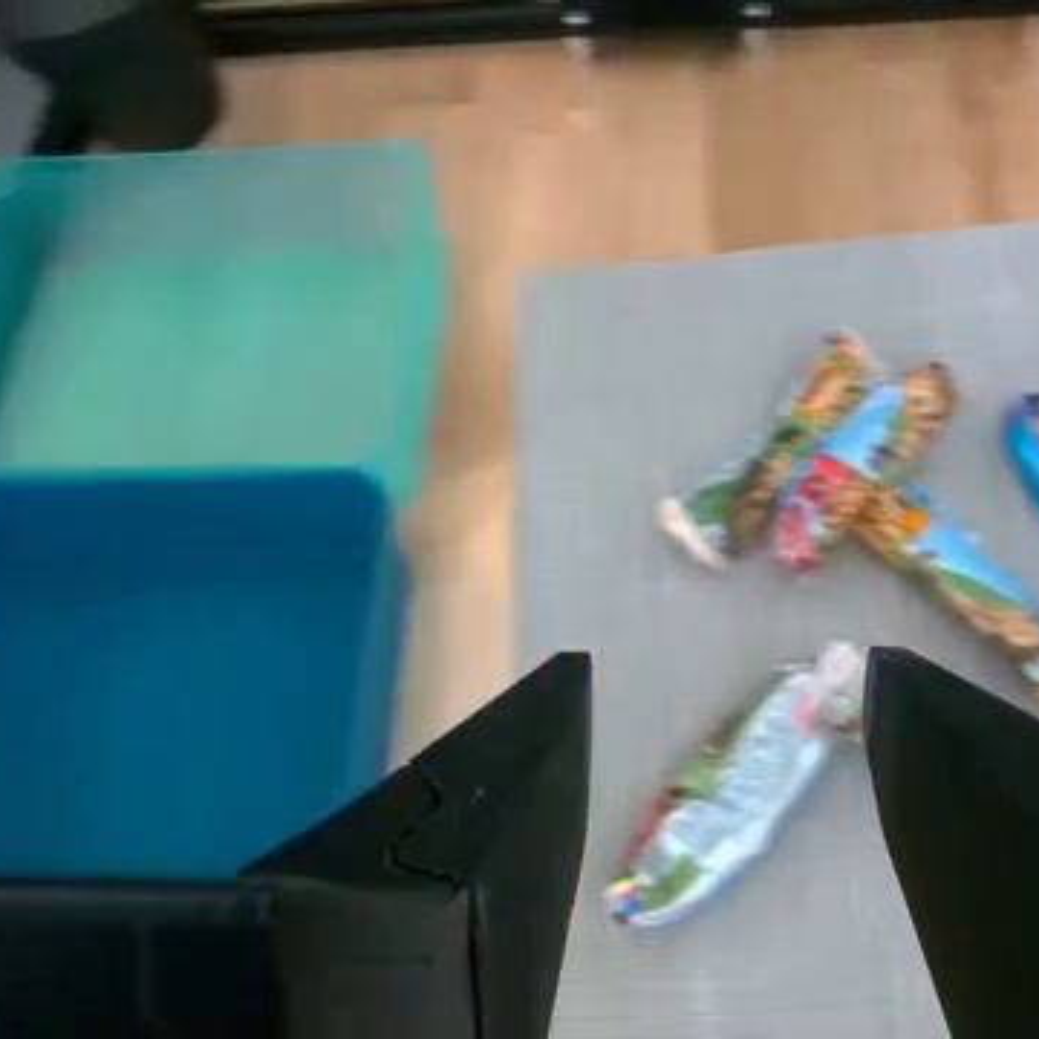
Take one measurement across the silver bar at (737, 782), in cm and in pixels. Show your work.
Physical size ~ 4.2 cm
Edge pixels: (705, 749), (781, 827)
Size in pixels = sqrt((781 - 705)**2 + (827 - 749)**2) = 109 px
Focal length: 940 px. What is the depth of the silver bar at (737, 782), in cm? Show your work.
Distance = focal length * physical size / size in pixels = 940 * 4.2 / 109 = 36.2 cm
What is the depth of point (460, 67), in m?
0.578
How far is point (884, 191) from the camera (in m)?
0.510
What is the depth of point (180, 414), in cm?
48.6
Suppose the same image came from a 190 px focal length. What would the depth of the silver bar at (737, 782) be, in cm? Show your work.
Distance = focal length * physical size / size in pixels = 190 * 4.2 / 109 = 7.3 cm
